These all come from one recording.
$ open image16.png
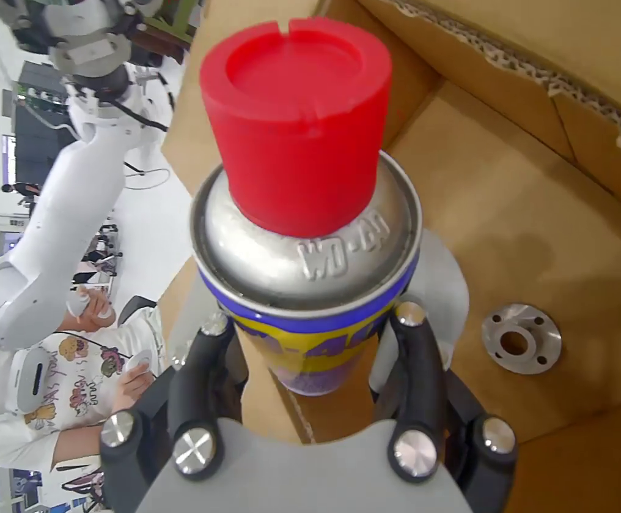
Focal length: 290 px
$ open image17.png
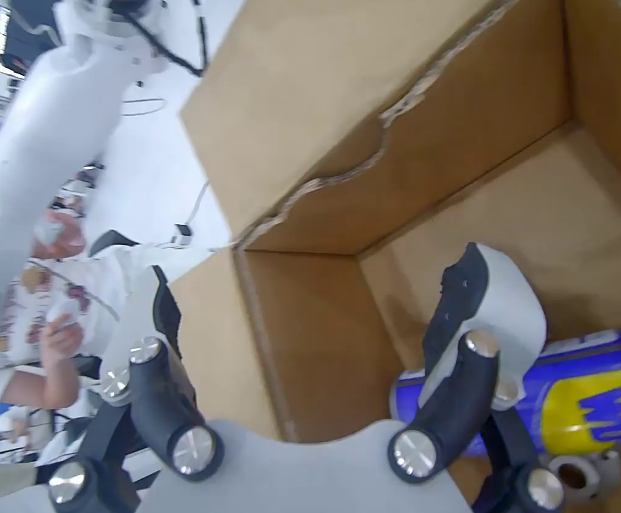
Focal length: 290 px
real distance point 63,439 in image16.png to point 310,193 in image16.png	1052 mm.
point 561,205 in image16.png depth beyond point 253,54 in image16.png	148 mm.
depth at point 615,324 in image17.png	179 mm.
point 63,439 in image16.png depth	727 mm.
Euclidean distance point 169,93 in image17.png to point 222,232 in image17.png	1361 mm.
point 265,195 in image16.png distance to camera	62 mm.
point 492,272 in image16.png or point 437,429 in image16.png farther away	Point 492,272 in image16.png.
